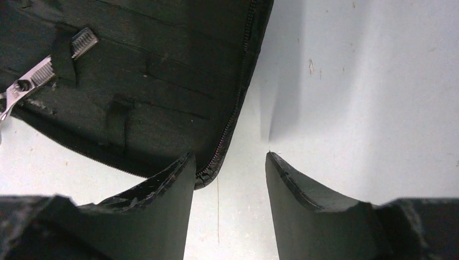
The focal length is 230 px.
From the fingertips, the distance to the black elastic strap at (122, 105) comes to 8.7 cm.
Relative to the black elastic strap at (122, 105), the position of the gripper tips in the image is lower.
